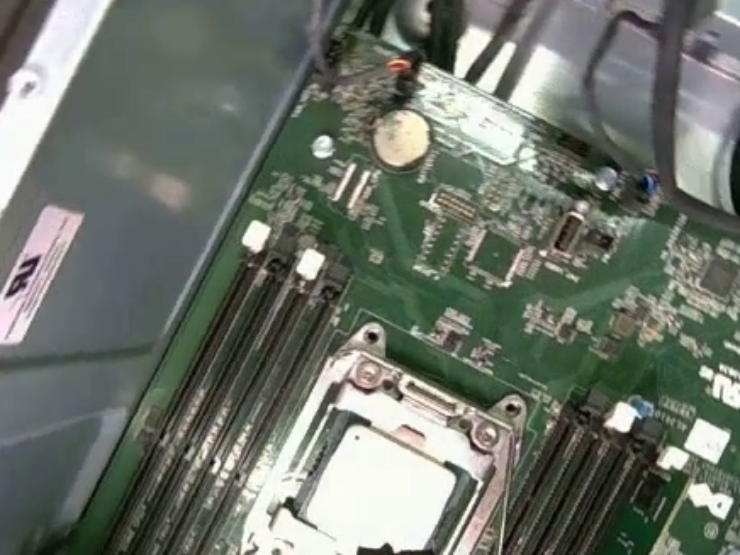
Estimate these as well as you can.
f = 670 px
Judging by eye, point <672, 301> is 239 mm from the camera.
The estimated distance from point <28, 513> to the cpu cover located at <408, 394> is 126 mm.
Depth comparison of point <60, 214> and point <28, 513>: the farther is point <28, 513>.
Taking depth into account, point <695, 56> and point <470, 532> are 194 mm apart.
From where the picture was taken, the cpu cover located at <408, 394> is about 230 mm away.
Judging by eye, point <470, 532> is 231 mm from the camera.
Point <579, 111> and point <187, 520> are 208 mm apart.
The distance from the camera to point <187, 520> is 232 mm.
